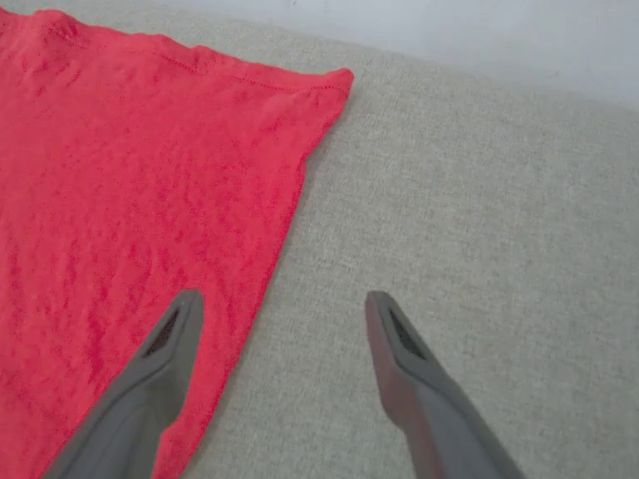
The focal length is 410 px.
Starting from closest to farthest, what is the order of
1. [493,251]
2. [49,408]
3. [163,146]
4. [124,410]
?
[124,410] → [49,408] → [493,251] → [163,146]

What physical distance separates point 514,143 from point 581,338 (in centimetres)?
13.1

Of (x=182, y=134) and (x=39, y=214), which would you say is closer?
(x=39, y=214)

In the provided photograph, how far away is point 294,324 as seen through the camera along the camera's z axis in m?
0.21

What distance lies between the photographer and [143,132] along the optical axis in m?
0.28

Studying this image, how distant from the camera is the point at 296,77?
315 millimetres

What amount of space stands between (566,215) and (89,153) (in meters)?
0.30

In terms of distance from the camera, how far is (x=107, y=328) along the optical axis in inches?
8.06

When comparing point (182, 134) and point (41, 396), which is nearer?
point (41, 396)

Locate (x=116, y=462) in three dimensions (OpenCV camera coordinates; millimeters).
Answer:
(-34, 37, 63)

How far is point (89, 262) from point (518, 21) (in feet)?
1.28

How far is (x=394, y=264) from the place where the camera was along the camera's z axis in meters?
0.23

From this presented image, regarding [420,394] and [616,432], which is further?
[616,432]

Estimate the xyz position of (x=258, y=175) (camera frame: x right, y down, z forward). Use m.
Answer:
(-0.039, -0.041, 0.265)

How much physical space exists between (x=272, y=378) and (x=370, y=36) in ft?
1.19

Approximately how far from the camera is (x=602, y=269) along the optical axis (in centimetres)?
23.3

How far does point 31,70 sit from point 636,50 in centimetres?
49.2

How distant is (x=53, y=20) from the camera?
341 millimetres

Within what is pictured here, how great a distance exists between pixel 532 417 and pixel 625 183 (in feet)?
0.54

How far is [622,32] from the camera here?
1.167 feet

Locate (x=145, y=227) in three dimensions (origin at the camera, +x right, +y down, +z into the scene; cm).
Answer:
(-10.4, -0.8, 24.0)

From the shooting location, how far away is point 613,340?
21.2cm

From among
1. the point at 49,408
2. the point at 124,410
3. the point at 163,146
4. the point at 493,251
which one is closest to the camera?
the point at 124,410
